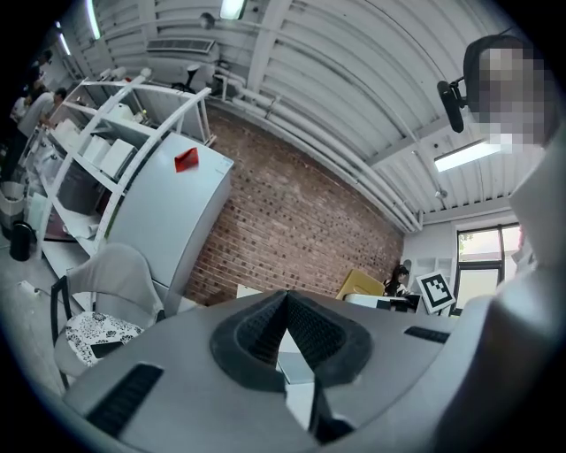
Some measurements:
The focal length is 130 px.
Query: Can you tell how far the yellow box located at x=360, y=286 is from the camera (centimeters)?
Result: 22.7 centimeters
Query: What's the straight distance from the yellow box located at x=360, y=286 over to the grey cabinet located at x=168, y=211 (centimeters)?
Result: 90.7 centimeters
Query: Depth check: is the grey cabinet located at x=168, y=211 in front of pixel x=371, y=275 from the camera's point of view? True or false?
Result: True
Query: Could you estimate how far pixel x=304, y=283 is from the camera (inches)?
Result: 59.4 inches
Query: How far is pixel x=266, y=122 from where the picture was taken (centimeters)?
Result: 139.3 centimeters
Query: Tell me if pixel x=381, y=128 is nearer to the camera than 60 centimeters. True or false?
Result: False
